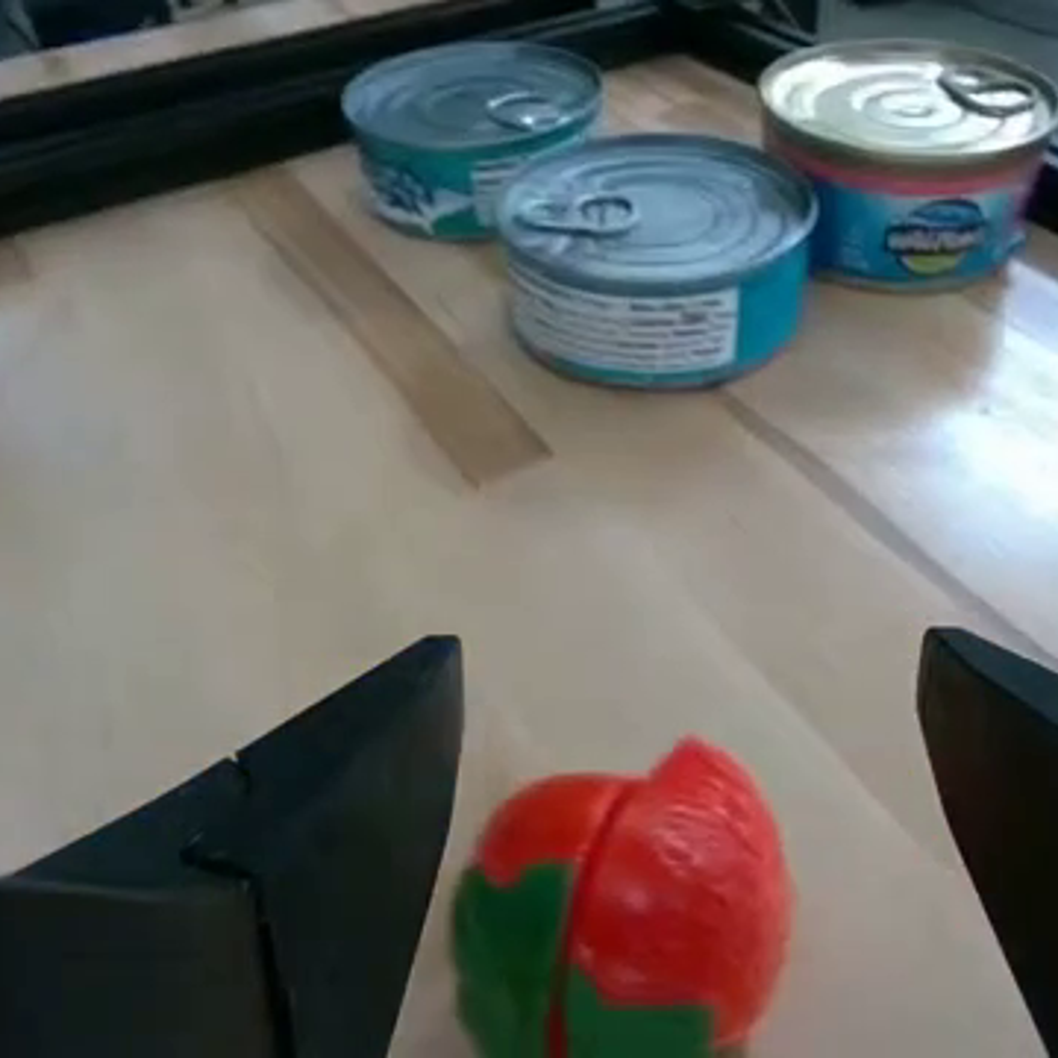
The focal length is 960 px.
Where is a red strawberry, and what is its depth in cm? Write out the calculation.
Pixel: (627, 900)
Edges: (454, 897), (792, 897)
Apparent size = 792 - 454 = 338 px
Actual size ≈ 4.4 cm
Distance from the camera = focal length * actual size / apparent size = 960 * 4.4 / 338 = 12.5 cm
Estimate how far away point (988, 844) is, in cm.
9.1
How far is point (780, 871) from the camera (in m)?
0.128
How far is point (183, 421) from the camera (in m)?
0.249
